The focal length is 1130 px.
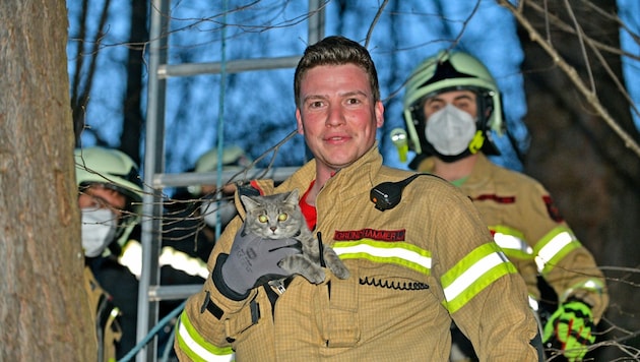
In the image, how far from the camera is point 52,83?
128 inches

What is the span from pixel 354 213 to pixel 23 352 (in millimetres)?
1044

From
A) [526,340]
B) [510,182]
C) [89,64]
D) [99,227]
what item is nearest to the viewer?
[526,340]

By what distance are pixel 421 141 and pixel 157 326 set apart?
221cm

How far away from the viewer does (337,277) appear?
3.28 meters

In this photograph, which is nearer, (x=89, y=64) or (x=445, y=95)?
(x=445, y=95)

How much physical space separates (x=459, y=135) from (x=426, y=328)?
3391 millimetres

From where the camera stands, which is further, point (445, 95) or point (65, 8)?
point (445, 95)

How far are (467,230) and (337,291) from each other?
42 centimetres

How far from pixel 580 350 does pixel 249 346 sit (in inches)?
64.7

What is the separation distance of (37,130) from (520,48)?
603 centimetres

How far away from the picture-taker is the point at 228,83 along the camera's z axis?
1300cm

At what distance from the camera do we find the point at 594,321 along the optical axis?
19.3ft

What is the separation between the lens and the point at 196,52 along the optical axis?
465 inches

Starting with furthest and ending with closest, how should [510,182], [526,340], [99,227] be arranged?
1. [99,227]
2. [510,182]
3. [526,340]

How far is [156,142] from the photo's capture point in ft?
18.4

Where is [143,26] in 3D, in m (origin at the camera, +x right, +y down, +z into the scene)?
(-2.02, -1.76, 12.90)

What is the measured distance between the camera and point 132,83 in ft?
43.4

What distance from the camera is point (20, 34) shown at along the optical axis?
322cm

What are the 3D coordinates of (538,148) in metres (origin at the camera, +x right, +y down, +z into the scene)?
(1.57, -0.23, 8.09)

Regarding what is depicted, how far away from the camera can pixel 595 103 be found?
14.9 feet

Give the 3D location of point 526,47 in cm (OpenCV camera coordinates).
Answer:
(158, -102, 859)

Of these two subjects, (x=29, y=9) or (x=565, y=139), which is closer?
(x=29, y=9)
